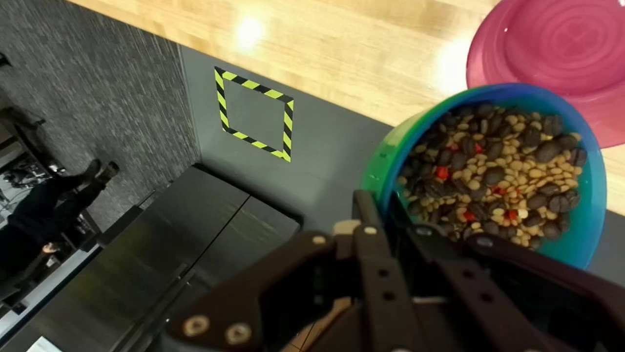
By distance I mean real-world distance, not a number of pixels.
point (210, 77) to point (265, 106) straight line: 0.339 metres
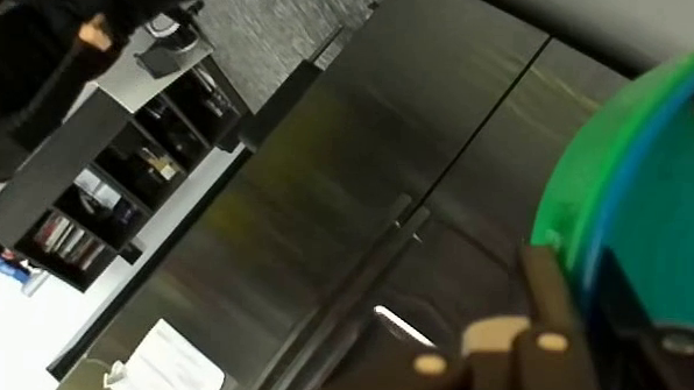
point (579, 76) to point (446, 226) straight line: 0.535 metres
